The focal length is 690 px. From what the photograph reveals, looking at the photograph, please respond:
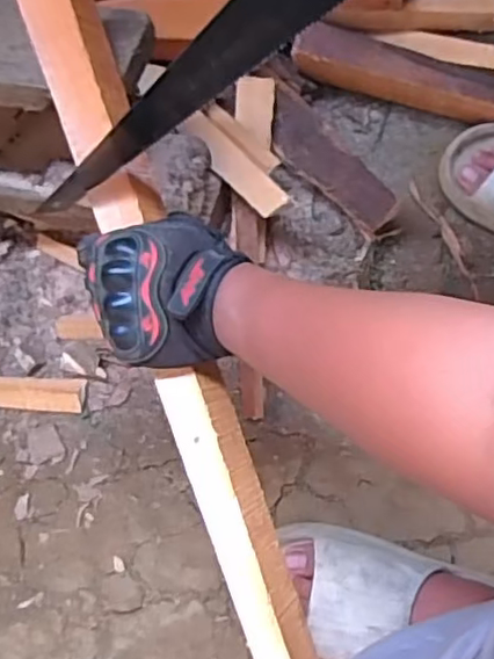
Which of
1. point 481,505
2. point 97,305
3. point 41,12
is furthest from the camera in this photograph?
point 41,12

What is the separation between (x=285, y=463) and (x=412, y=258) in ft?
0.868

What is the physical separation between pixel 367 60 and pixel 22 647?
0.699 meters

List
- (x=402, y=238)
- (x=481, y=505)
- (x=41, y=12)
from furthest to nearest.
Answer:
(x=402, y=238) → (x=41, y=12) → (x=481, y=505)

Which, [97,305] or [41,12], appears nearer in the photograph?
[97,305]

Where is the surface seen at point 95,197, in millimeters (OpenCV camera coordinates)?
(-110, -98, 535)

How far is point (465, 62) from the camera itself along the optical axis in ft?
2.384

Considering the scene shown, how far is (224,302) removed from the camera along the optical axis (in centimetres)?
43.9

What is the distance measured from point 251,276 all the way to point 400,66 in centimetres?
41.0

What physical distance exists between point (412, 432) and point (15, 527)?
0.572 m

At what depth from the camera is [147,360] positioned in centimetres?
49.2

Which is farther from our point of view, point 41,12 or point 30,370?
point 30,370

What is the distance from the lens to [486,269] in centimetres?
73.9

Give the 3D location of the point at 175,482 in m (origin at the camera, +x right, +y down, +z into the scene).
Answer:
(-0.071, 0.159, 0.727)

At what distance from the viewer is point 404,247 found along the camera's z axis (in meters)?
0.756

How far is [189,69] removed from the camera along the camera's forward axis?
1.371ft

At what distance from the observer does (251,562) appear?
1.603ft

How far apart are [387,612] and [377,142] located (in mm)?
503

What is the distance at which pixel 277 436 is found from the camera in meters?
0.728

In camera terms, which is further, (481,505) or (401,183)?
(401,183)

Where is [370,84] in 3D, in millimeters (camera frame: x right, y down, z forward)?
(140, -272, 762)

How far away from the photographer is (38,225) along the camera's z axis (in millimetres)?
801

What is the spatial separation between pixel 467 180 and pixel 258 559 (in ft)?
1.500
